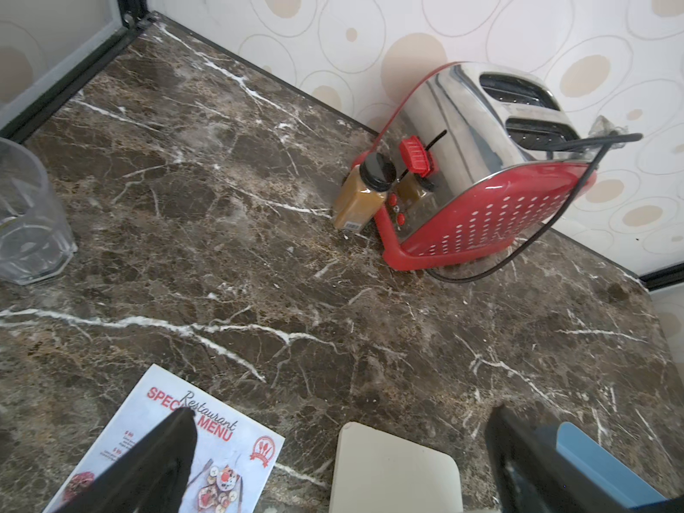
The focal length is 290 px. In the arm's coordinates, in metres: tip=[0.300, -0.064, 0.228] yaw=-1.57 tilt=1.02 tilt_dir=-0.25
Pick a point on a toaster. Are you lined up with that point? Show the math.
Toaster: at (458, 135)
Going straight down, the gripper lands at: (250, 427)
Error right in the image ≈ 0.152 m
Error up in the image ≈ 0.250 m
Image right, in the arm's axes = (cos(yaw), sin(yaw)) = (cos(-1.57), sin(-1.57)) = (0.001, -1.000)
Image up, in the arm's axes = (-sin(yaw), cos(yaw)) = (1.000, 0.001)
Move = error right × image right + error up × image up = 0.152 × (0.001, -1.000) + 0.250 × (1.000, 0.001) = (0.250, -0.152) m
Target = tip + move = (0.300, -0.064) + (0.250, -0.152) = (0.550, -0.216) m
Distance to move = √(0.250² + (-0.152)²) = 0.293 m
Lined up (within 0.02 m)? 0.293 ≥ 0.02, so no
